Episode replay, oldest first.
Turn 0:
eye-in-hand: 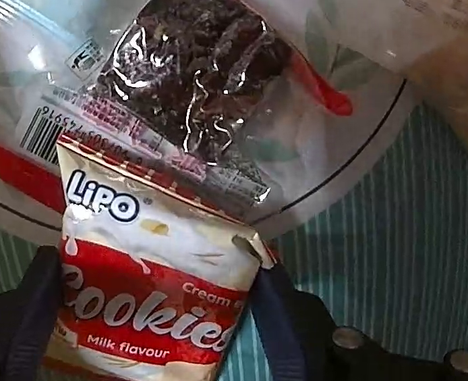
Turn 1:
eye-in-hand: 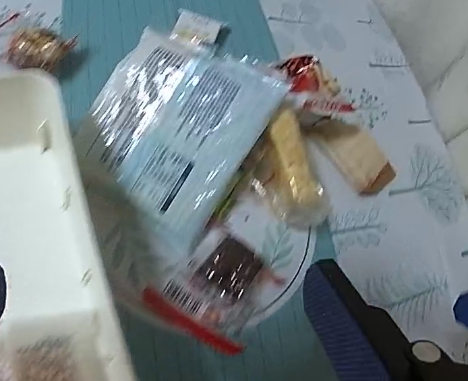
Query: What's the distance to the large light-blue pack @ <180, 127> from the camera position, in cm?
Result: 30.0
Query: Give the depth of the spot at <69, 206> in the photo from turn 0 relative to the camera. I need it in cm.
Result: 10.3
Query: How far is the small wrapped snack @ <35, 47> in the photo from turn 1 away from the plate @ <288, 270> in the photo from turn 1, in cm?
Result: 28.8
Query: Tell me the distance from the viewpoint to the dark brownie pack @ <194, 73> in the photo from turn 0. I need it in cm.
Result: 11.0
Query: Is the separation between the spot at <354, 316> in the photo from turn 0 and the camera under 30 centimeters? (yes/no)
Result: yes
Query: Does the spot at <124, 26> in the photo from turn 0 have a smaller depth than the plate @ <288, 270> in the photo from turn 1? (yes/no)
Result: yes
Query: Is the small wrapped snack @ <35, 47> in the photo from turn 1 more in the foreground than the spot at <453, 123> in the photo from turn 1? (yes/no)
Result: yes
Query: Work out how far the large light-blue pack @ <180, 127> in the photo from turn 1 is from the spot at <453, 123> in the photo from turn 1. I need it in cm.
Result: 36.8
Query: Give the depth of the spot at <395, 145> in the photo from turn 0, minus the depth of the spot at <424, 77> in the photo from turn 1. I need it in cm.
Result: -38.0
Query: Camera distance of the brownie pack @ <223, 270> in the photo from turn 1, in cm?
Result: 31.1
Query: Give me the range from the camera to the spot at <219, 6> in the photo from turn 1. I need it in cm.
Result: 43.9
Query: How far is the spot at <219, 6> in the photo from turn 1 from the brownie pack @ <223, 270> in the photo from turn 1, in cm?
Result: 29.6
